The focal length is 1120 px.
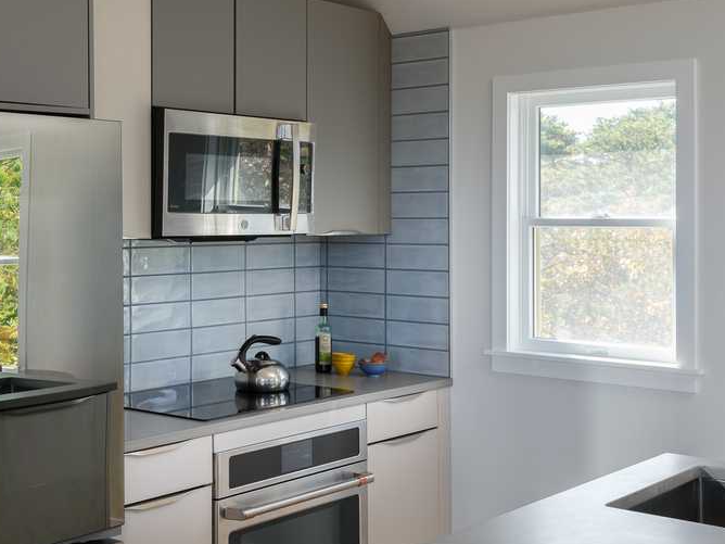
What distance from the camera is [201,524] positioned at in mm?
3159

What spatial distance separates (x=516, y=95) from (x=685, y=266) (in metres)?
0.84

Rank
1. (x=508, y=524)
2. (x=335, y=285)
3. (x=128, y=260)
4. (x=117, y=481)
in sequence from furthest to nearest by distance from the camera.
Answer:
(x=335, y=285)
(x=128, y=260)
(x=117, y=481)
(x=508, y=524)

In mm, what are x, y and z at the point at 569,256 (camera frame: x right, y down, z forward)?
(706, -53, 3948)

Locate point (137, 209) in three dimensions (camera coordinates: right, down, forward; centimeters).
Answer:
(-65, -18, 317)

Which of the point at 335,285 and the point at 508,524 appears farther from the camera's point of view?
the point at 335,285

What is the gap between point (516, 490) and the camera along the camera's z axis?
4038mm

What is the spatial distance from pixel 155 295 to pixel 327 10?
1.15m

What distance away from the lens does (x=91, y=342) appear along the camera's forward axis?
8.52ft

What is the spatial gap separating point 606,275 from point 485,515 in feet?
3.19

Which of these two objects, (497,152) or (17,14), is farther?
(497,152)

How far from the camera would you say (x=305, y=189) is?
3705mm

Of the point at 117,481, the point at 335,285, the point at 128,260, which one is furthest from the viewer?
the point at 335,285

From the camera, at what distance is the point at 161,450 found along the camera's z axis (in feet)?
9.88

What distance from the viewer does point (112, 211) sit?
2640mm

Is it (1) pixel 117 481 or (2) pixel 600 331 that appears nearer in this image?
(1) pixel 117 481

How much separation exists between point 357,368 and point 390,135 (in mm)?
896

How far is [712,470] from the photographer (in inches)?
106

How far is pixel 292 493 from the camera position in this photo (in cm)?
343

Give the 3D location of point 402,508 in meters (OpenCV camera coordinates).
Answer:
(0.13, 0.82, 3.94)

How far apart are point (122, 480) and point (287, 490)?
831 mm

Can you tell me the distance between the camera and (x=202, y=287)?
3.91 meters

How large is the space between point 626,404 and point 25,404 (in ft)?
6.89
